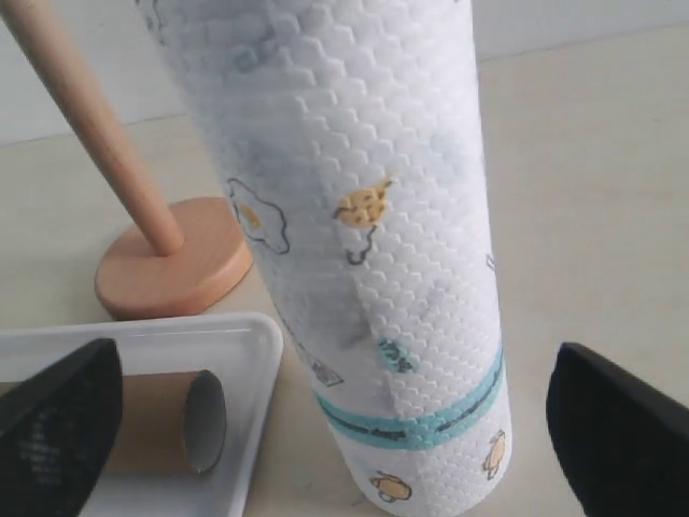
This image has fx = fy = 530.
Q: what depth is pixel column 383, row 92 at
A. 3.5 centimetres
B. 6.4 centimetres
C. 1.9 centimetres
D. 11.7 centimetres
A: D
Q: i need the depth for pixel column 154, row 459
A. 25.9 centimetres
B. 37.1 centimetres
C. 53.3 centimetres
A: A
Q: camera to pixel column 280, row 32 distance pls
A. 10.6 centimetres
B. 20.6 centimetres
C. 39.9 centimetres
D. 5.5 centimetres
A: A
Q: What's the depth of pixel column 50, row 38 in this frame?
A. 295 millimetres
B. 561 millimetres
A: A
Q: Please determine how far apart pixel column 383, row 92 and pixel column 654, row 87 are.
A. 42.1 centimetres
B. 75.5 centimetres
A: A
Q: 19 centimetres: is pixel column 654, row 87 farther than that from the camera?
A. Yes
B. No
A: A
